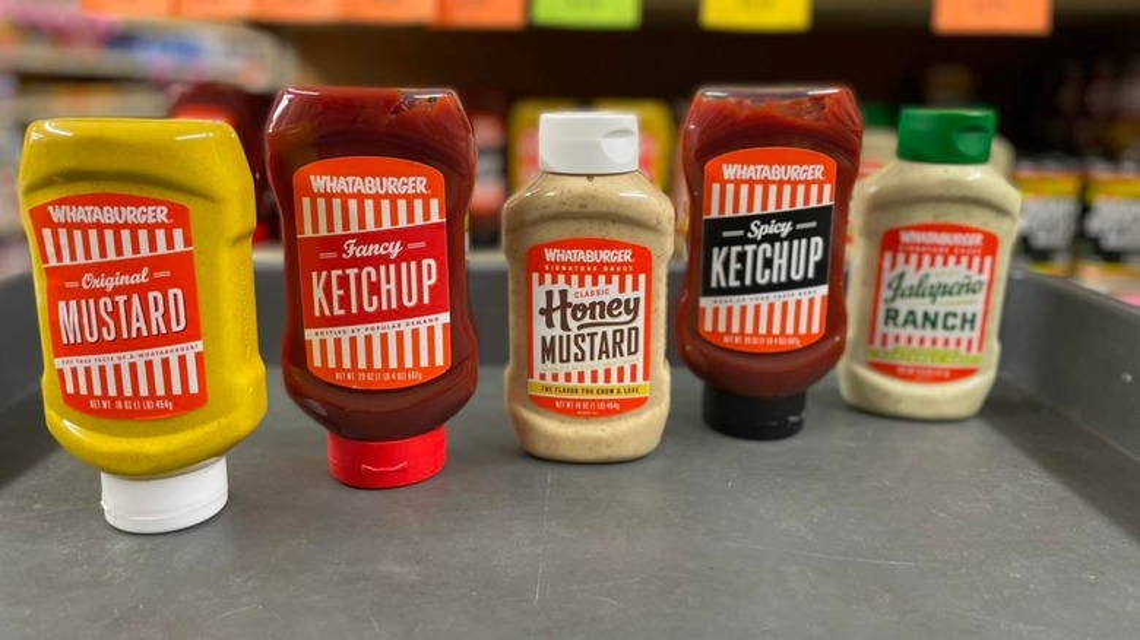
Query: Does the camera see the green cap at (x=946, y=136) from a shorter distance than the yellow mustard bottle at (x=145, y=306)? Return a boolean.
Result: False
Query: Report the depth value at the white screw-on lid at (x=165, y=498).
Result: 57.5 centimetres
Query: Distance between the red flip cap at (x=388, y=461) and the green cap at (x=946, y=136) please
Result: 32.9 centimetres
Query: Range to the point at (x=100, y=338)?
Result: 55.0 centimetres
